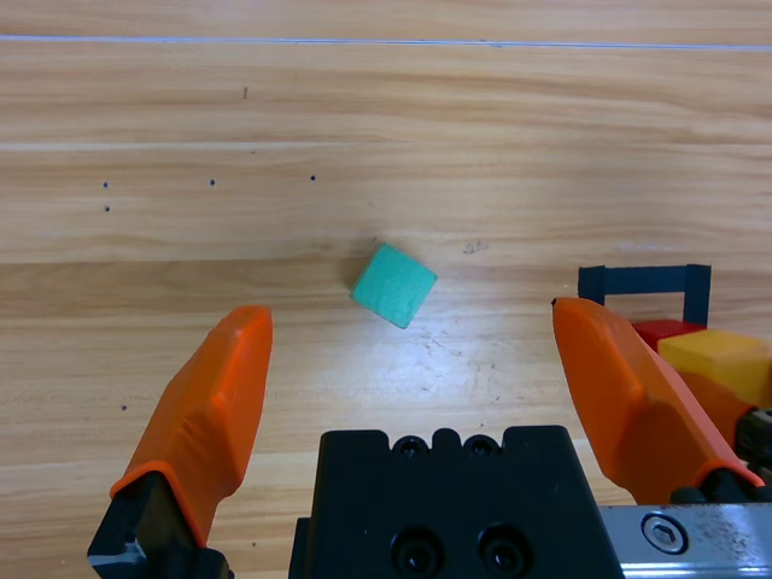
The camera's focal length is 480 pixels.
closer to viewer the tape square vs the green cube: green cube
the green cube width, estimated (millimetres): 40
